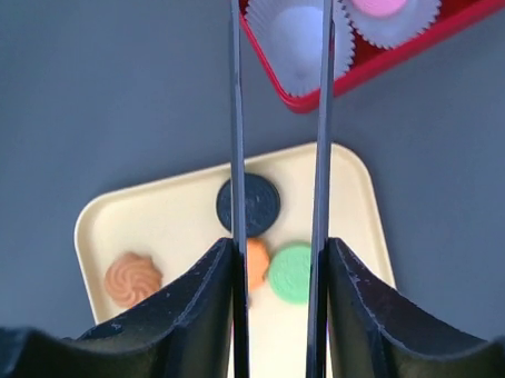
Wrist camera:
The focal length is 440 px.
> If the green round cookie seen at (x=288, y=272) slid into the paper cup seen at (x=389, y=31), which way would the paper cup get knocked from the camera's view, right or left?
right
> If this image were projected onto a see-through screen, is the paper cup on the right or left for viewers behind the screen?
left
